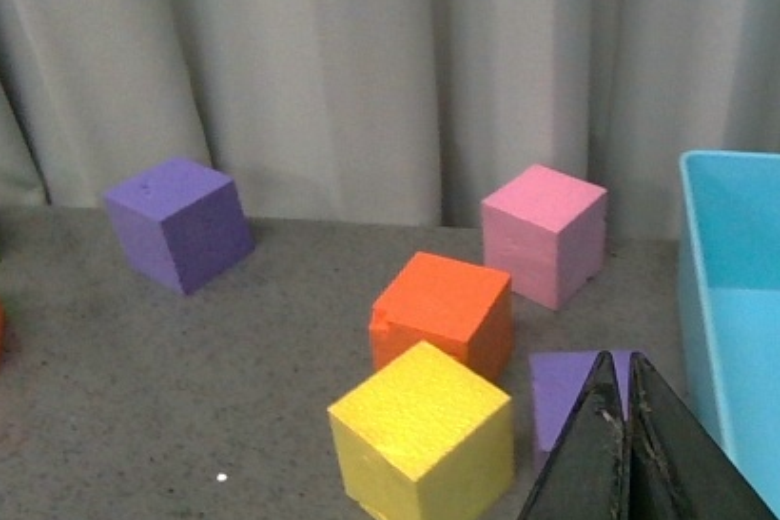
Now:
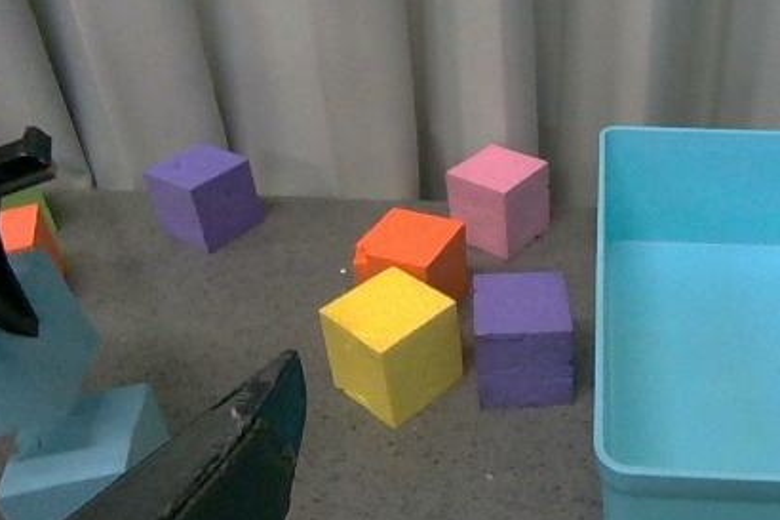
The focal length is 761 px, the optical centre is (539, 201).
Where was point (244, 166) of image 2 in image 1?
[228, 189]
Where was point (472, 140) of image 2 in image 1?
[508, 155]
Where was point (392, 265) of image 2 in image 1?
[422, 338]
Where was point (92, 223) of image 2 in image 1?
[41, 252]
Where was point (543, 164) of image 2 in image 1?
[601, 193]
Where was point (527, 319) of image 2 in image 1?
hidden
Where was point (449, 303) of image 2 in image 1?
[502, 399]
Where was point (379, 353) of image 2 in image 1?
[412, 480]
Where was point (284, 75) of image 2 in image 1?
[279, 74]
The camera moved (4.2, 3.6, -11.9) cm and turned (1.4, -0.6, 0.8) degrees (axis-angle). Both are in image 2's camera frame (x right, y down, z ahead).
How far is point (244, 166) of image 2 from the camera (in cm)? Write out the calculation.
In image 1: (228, 189)
Lens distortion: small
Without the rotation = (228, 189) rotated by (-1.4, 0.6, -0.8) degrees = (237, 212)
Shift in y = 212 - 166 = 46 px
Pixels from centre = 212 - 201 = 11 px
Depth = (focal length × move down - pixels from centre × move ahead) / shift = (761 × 3.6 - 11 × (-11.9)) / 46 = (2739.6 - (-130.9)) / 46 = 2870.5 / 46 = 62.4 cm
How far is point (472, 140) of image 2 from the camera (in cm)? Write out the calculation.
In image 1: (508, 155)
Lens distortion: small
Without the rotation = (508, 155) rotated by (-1.4, 0.6, -0.8) degrees = (516, 174)
Shift in x = 516 - 472 = 44 px
Pixels from centre = 516 - 539 = -23 px
Depth = (focal length × move right - pixels from centre × move ahead) / shift = (761 × 4.2 - (-23) × (-11.9)) / 44 = (3196.2 - 273.7) / 44 = 2922.5 / 44 = 66.4 cm
